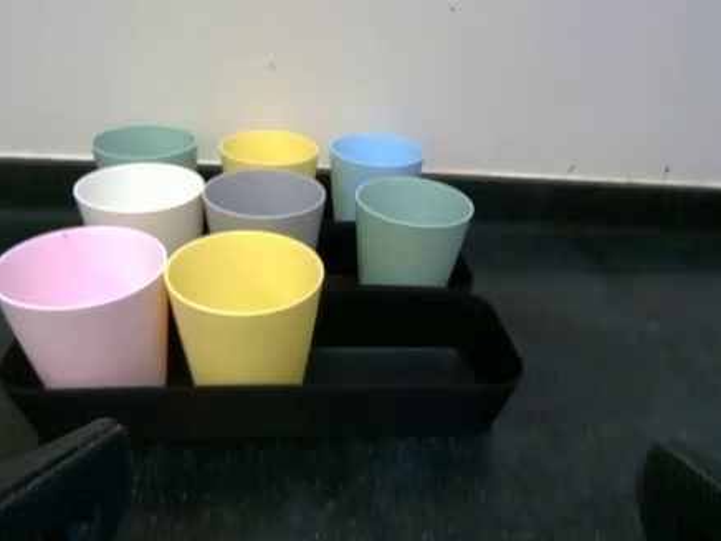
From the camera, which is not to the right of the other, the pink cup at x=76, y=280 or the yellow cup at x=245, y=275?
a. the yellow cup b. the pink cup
b
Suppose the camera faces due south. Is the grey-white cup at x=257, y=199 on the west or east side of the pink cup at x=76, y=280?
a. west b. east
a
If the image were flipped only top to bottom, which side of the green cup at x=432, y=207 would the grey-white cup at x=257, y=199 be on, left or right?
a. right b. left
b
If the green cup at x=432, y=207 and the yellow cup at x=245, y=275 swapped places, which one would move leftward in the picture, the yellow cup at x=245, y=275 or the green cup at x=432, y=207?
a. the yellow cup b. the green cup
b
